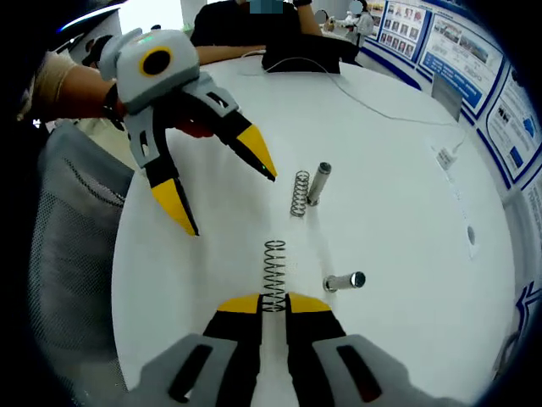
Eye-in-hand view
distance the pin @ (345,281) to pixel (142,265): 203 mm
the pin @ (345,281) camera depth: 113 mm
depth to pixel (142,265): 153 mm
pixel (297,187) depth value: 203 mm
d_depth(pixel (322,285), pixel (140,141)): 43 mm
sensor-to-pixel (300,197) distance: 197 mm
